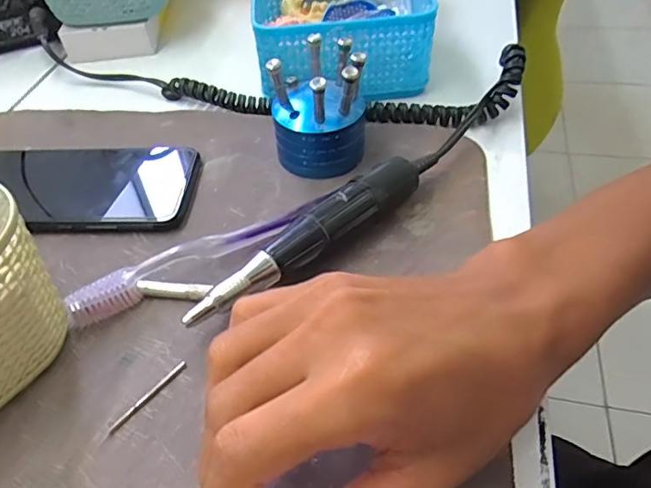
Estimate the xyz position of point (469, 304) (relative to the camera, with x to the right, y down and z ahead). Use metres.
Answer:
(0.052, 0.022, 0.196)

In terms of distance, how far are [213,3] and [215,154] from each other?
242 millimetres

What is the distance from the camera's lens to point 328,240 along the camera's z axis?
27.9cm

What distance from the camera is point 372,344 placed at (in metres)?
0.16

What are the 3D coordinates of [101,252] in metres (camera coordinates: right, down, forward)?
(-0.131, 0.005, 0.305)

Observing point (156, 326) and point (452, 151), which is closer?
point (156, 326)

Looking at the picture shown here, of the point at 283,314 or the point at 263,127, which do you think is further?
the point at 263,127

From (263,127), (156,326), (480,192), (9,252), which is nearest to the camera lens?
(9,252)

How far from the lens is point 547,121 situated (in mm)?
1605

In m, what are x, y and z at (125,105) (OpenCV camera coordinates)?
(-0.167, -0.117, 0.438)

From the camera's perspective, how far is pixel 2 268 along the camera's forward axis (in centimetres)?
20.1

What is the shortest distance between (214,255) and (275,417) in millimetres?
153

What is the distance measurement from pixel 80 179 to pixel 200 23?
256mm

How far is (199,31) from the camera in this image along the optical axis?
1.742ft

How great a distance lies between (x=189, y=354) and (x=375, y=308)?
0.402 feet

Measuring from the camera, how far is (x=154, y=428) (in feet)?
0.76

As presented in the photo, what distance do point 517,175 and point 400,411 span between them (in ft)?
0.77

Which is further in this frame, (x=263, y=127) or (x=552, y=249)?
(x=263, y=127)

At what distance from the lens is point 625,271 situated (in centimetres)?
22.5

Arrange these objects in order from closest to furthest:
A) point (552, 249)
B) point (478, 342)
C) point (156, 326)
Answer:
point (478, 342) < point (552, 249) < point (156, 326)

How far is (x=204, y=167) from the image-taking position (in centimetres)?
35.5

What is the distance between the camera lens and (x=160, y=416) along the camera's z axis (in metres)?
0.23

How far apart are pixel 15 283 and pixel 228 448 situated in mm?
122
